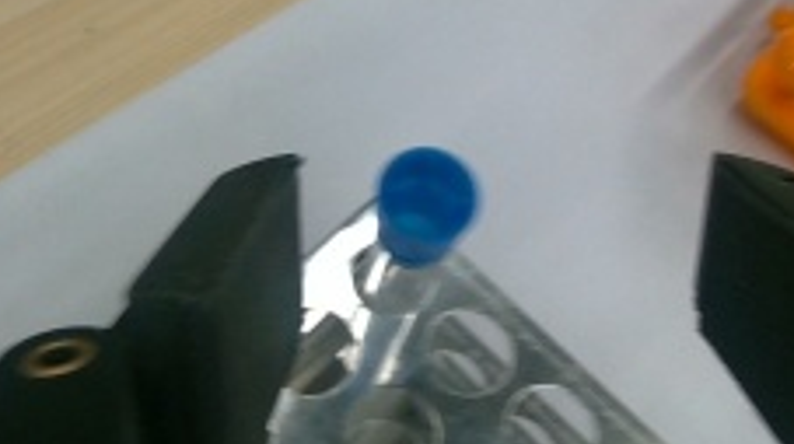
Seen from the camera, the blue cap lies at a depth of 5 inches.
